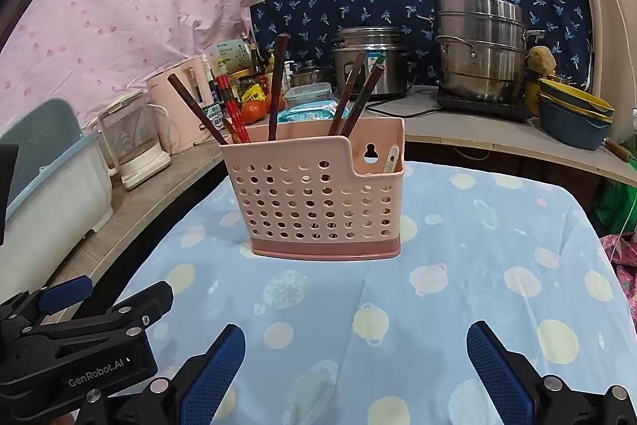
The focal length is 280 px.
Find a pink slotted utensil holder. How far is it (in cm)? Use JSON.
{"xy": [311, 199], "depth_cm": 27.0}
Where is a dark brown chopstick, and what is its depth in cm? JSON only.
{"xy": [358, 62], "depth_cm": 23.3}
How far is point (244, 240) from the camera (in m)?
0.354
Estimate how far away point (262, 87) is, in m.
0.895
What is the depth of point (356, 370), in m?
0.221
